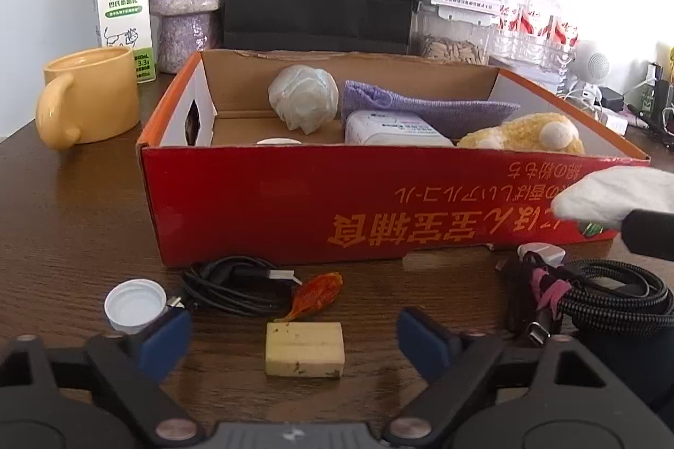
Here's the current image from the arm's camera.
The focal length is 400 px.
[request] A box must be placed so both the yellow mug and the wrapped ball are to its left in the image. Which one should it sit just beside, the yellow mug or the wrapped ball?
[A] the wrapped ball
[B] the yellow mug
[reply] [A]
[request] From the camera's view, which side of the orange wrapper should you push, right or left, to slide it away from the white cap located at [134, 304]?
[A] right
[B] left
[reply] [B]
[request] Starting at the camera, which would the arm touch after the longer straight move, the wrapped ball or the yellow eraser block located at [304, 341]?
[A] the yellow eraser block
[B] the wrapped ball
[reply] [B]
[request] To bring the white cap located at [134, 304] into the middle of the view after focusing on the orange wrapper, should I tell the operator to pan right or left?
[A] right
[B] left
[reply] [B]
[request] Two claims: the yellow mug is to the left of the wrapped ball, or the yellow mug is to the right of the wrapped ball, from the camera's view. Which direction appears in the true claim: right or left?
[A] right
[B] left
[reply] [B]
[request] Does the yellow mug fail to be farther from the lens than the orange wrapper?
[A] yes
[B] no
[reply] [B]
